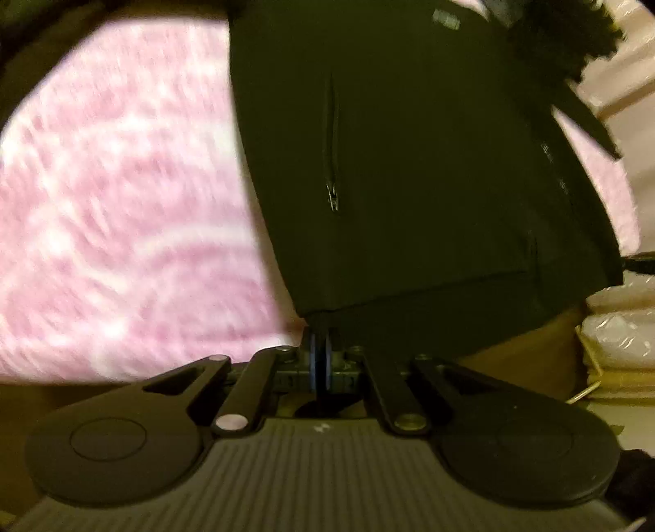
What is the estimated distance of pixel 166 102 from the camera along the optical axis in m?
0.231

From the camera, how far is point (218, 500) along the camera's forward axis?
40mm

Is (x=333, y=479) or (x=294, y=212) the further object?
(x=294, y=212)

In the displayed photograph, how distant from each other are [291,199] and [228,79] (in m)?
0.149

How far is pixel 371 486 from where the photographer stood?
0.045 m

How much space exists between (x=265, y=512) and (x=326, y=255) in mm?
196

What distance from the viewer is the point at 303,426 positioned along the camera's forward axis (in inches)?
2.39

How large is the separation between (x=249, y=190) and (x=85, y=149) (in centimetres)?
17.2

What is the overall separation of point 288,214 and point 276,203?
0.014m

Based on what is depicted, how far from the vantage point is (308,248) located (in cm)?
22.8

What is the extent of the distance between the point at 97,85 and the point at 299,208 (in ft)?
0.877

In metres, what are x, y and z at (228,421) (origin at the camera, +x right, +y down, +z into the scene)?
(-0.023, 0.035, 0.061)

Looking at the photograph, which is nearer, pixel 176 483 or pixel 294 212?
pixel 176 483

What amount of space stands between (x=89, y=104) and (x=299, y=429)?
1.124 ft

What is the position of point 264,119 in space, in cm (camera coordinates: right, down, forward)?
(-5.5, -12.7, 23.9)

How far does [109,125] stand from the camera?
21.1 cm

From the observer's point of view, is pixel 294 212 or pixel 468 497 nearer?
pixel 468 497

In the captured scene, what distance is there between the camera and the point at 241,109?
242mm

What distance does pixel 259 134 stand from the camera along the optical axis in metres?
0.236

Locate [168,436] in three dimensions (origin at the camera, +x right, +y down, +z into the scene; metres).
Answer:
(-0.035, 0.037, 0.052)

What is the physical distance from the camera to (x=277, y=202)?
0.758 ft
